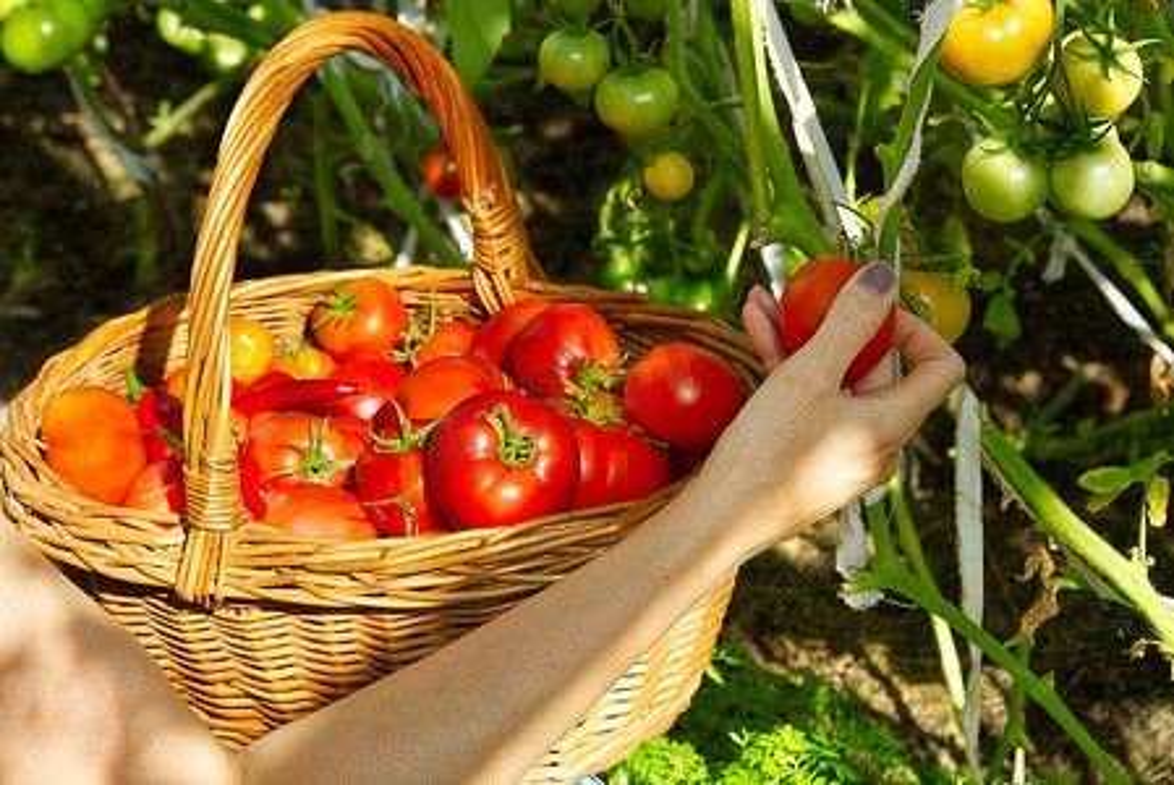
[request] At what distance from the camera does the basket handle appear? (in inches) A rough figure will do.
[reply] 40 inches
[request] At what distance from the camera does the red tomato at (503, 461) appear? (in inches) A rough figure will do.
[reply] 41 inches
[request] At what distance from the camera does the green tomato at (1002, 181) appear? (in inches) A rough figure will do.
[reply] 41 inches
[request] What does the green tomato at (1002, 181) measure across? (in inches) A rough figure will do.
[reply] 2 inches
